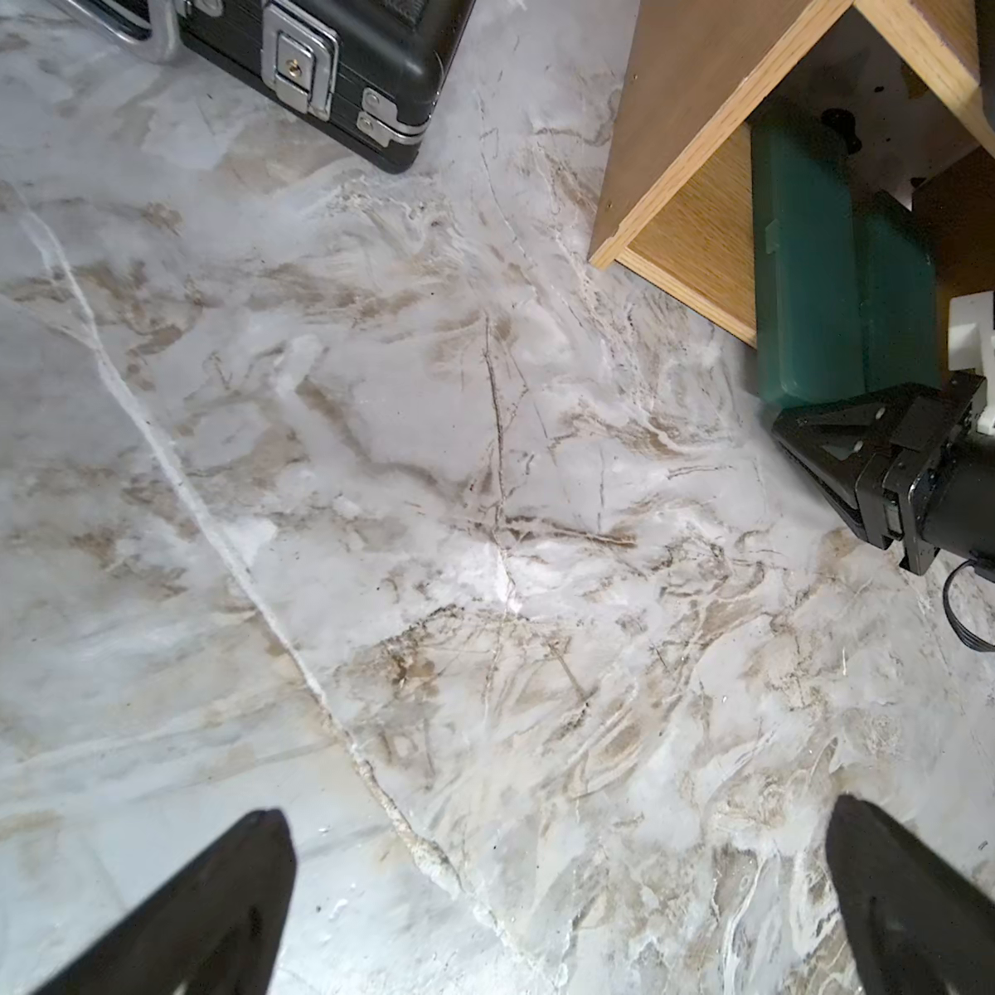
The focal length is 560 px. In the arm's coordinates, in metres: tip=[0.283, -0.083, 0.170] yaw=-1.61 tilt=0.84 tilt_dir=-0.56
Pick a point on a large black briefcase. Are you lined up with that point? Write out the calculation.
Large black briefcase: at (351, 64)
Going straight down, the gripper lands at: (371, 731)
Offset right in the image: about -0.037 m
Offset up in the image: about 0.246 m
Image right, in the arm's axes = (cos(yaw), sin(yaw)) = (cos(-1.61), sin(-1.61)) = (-0.039, -0.999)
Image up, in the arm's axes = (-sin(yaw), cos(yaw)) = (0.999, -0.039)
Move = offset right * image right + offset up * image up = -0.037 * (-0.039, -0.999) + 0.246 * (0.999, -0.039) = (0.247, 0.027) m
Goal = tip + move = (0.283, -0.083) + (0.247, 0.027) = (0.530, -0.056) m
Distance to move = sqrt(0.247^2 + 0.027^2) = 0.248 m
Lined up (within 0.02 m)? 0.248 >= 0.02, so no
